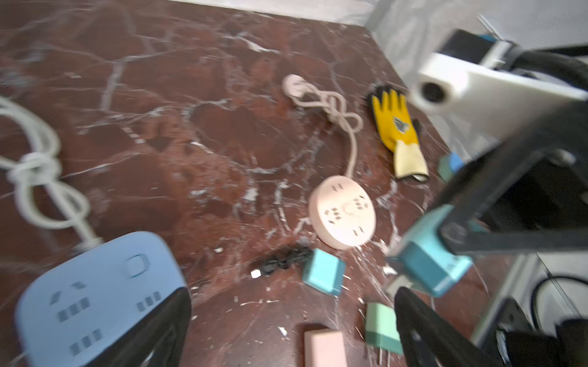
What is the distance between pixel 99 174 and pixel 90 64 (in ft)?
0.501

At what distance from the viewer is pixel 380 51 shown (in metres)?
0.630

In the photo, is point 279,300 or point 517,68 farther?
point 279,300

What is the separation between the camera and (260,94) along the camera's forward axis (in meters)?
0.363

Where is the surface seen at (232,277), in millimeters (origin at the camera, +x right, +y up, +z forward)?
(-68, -102, 236)

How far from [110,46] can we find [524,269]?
2.873 feet

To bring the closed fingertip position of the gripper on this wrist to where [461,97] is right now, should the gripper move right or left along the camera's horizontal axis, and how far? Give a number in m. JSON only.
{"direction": "right", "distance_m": 0.121}

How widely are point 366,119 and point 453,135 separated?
0.323 m

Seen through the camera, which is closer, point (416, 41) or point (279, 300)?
point (279, 300)

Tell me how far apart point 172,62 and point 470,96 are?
37.4 cm

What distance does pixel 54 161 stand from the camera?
20.0cm

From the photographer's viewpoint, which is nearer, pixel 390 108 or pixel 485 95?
pixel 485 95

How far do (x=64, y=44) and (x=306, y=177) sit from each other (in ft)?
1.182

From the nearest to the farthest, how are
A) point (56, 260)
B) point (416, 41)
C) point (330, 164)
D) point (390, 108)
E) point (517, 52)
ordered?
point (517, 52) < point (56, 260) < point (330, 164) < point (390, 108) < point (416, 41)

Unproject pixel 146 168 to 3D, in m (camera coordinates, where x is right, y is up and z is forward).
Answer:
(-0.173, 0.015, 0.245)

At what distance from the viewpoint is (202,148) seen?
283 mm

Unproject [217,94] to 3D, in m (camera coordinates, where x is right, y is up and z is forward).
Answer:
(-0.118, 0.131, 0.328)

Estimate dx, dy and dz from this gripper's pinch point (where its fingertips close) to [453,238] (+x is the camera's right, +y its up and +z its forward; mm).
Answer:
(84, 23, 12)

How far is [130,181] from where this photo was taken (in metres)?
0.233

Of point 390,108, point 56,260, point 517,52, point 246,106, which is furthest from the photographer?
point 390,108

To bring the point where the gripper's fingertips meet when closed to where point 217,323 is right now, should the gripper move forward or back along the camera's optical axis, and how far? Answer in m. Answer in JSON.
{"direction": "forward", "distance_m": 0.119}

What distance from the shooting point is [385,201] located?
0.382m

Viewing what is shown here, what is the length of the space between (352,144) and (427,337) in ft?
1.104

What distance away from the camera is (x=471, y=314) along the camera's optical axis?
356 millimetres

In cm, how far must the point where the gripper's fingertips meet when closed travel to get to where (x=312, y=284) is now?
16.7

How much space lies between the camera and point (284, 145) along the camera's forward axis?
34.2 centimetres

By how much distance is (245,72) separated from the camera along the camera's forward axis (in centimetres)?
37.0
